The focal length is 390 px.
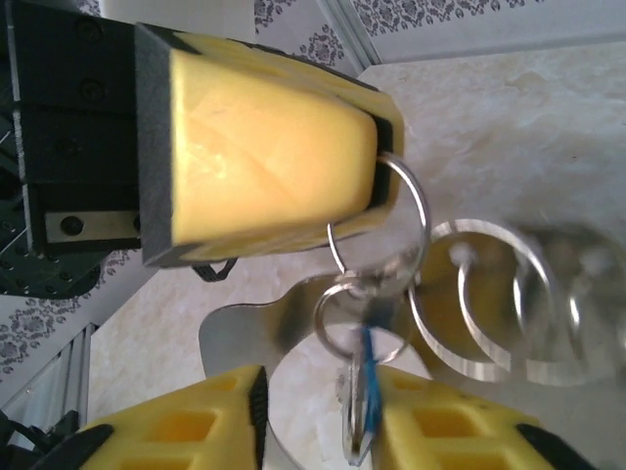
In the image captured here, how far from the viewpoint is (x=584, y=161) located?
0.31m

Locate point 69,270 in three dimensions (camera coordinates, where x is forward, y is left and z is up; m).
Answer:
(0.195, 0.124, -0.016)

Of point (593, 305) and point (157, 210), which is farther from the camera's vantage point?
point (593, 305)

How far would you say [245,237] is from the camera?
0.07 m

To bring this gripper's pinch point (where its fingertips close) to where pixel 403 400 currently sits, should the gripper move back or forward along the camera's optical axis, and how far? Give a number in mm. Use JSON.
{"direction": "back", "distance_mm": 21}

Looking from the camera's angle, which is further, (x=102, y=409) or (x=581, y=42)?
(x=102, y=409)

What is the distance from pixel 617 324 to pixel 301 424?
0.22m

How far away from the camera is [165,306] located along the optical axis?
56.3cm

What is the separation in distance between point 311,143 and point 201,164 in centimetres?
1.8

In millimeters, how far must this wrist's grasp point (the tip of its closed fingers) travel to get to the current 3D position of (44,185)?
93

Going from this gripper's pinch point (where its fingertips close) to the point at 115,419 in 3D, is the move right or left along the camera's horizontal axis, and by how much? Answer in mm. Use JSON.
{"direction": "left", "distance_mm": 35}

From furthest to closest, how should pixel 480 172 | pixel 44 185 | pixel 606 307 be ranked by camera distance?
pixel 480 172 > pixel 606 307 > pixel 44 185

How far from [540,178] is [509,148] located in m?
0.06

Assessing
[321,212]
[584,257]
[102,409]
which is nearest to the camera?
[321,212]

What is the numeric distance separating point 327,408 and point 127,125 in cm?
25.4

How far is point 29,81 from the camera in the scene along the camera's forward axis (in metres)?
0.09

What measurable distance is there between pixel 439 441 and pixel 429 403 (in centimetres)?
1.2

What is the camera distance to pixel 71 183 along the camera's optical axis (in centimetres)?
11.2

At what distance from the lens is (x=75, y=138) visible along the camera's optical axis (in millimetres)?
103

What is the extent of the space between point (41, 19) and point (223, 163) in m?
0.07

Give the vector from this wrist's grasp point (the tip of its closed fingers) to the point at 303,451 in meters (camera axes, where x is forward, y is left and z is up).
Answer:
(0.188, 0.008, -0.121)

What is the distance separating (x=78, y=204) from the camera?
114mm

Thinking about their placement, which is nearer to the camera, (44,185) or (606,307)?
(44,185)

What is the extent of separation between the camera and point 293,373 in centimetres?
33.7

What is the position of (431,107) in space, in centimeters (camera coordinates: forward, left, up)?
(50.2, -15.5, 17.3)

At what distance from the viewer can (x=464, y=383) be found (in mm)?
250

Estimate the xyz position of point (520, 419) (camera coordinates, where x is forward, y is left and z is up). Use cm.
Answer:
(6.5, -3.5, -3.1)
